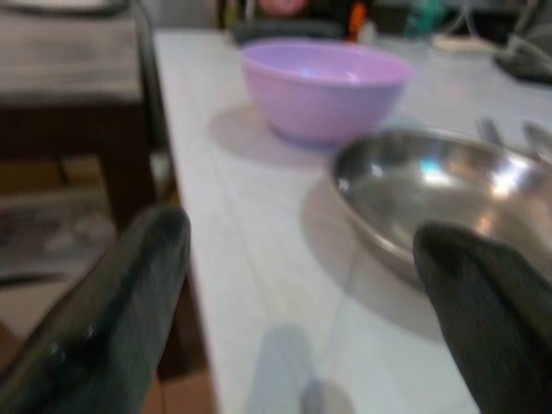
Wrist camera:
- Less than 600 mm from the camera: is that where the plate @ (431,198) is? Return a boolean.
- true
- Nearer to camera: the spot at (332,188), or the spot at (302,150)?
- the spot at (332,188)
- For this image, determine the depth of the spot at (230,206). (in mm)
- 226 mm
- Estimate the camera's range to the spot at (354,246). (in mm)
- 204 mm
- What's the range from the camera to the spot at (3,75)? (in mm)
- 388 mm
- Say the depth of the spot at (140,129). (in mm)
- 427 mm
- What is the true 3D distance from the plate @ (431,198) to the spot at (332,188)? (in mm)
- 88 mm
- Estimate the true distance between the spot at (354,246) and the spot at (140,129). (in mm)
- 330 mm
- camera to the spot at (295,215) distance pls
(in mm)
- 223 mm
